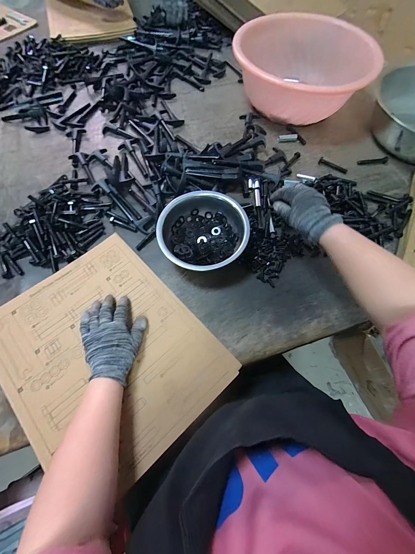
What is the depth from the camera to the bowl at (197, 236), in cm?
46.6
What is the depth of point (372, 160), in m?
0.61
